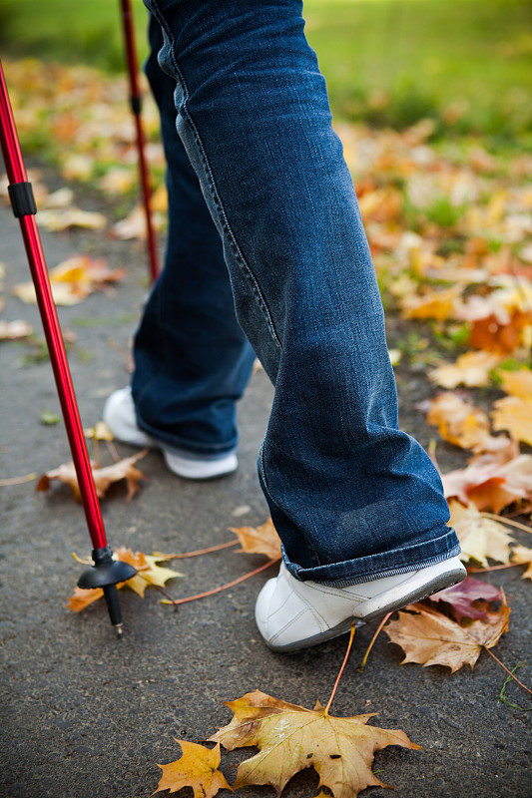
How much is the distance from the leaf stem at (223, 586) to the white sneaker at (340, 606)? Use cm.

21.3 centimeters

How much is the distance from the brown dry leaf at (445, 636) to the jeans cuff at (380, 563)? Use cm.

15.3 centimeters

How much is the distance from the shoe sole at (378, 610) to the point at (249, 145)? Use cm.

46.2 centimeters

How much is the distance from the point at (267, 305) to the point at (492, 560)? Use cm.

45.5 centimeters

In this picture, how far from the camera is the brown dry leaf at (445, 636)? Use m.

1.066 meters

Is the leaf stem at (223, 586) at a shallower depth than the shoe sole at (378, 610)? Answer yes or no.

no

